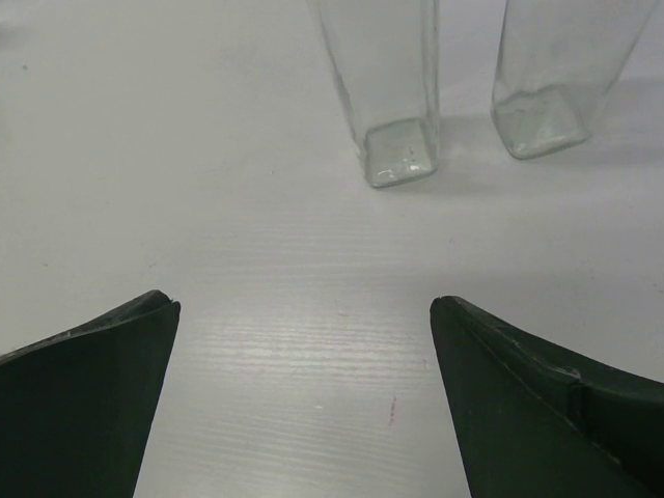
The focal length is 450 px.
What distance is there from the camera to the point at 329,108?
0.359 m

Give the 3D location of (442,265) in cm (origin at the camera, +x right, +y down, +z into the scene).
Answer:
(7.2, 1.0, 29.7)

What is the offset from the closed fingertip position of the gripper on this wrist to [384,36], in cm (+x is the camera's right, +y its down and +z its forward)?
(3.4, -11.4, 5.5)

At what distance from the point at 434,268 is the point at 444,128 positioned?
0.353ft

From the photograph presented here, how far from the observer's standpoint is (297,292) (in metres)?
0.311

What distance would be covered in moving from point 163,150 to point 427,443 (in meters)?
0.307

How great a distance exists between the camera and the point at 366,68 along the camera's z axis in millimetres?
222

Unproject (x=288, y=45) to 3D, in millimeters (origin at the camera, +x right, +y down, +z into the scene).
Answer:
(-38, -180, 391)

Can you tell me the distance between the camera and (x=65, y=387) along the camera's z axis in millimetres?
77

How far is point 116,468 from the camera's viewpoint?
0.329 ft

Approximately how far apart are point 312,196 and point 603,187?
192 millimetres

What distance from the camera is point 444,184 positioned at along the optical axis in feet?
1.036

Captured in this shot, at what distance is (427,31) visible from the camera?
21.0 centimetres

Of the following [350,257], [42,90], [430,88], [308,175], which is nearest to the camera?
[430,88]

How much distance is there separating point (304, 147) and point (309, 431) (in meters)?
0.206

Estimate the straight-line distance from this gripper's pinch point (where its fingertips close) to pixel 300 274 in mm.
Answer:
167

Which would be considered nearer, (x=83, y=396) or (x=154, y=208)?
(x=83, y=396)

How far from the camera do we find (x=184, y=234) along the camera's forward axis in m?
0.348

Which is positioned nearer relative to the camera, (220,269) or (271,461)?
(271,461)

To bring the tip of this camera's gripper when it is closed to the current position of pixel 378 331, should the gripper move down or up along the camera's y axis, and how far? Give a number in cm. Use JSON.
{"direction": "down", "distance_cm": 3.6}

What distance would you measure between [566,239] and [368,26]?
0.182m

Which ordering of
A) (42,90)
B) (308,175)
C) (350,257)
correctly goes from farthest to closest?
(42,90)
(308,175)
(350,257)

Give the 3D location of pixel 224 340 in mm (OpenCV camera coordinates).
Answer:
(-76, 64, 311)

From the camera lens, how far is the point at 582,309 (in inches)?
10.64

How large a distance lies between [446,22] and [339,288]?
23.5cm

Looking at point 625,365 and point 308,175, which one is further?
point 308,175

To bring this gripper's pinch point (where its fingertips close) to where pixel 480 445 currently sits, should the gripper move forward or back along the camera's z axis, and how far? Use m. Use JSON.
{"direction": "back", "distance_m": 0.036}
